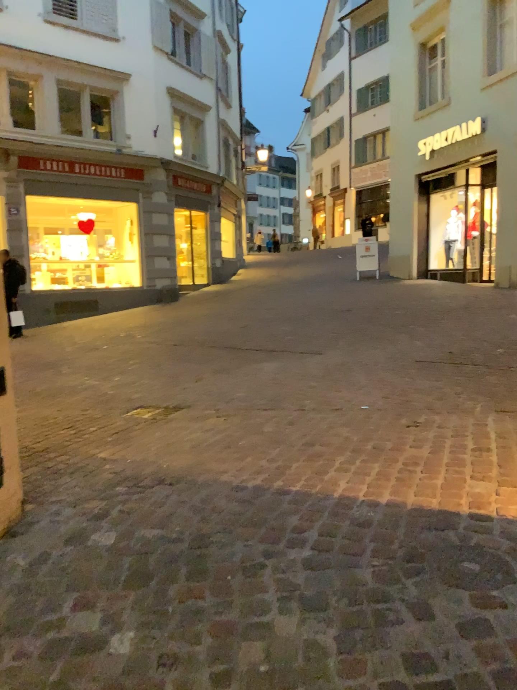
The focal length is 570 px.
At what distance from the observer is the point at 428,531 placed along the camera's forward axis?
2.30m

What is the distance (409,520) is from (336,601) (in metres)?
0.64

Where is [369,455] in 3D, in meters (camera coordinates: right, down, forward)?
(0.63, 0.67, 3.24)

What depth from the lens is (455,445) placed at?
3305mm

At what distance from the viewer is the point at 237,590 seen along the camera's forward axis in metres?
2.00

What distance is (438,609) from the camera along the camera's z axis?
1828 mm

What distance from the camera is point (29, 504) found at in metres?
2.84

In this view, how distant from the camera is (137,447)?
3.74 m

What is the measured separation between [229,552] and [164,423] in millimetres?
2160

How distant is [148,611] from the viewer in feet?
6.31

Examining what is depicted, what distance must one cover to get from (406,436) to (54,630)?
2328mm

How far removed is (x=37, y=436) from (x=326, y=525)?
2554 millimetres

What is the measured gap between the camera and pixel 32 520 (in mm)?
2660

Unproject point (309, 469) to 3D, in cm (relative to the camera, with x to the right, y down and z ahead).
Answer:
(28, 71, 308)

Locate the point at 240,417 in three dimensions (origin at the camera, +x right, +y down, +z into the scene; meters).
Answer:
(-0.13, 0.61, 4.33)

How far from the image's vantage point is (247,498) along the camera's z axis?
109 inches

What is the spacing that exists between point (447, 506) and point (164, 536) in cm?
124
